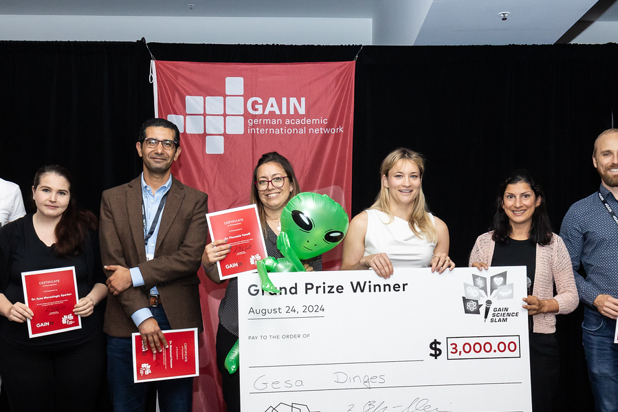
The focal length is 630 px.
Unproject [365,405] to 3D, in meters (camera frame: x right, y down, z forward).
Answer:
(0.21, 0.75, 2.31)

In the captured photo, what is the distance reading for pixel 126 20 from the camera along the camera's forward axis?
4732 mm

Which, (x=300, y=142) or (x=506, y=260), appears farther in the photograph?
(x=300, y=142)

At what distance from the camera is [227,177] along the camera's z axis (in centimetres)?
340

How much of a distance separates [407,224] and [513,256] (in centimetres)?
45

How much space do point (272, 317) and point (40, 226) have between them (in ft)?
3.51

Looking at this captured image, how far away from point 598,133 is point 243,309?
2.30 metres

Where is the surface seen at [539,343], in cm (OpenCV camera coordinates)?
(92, 55, 247)

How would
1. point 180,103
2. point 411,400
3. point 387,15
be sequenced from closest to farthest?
1. point 411,400
2. point 180,103
3. point 387,15

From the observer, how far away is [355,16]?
15.9 feet

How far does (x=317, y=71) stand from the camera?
135 inches

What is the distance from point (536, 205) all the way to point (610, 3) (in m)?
2.48

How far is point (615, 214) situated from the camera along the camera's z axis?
2670mm

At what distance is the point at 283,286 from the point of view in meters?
2.32

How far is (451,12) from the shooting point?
11.3 ft

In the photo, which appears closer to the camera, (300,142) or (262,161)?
(262,161)

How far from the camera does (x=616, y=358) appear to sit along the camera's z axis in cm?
259

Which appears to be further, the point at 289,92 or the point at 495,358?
the point at 289,92

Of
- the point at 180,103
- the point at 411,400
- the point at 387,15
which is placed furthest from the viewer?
the point at 387,15

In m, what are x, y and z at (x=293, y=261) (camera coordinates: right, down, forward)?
(-0.06, 0.22, 2.43)

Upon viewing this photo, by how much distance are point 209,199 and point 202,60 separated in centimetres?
74

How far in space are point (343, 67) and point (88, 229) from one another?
158 cm

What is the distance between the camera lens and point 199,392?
3.27 m
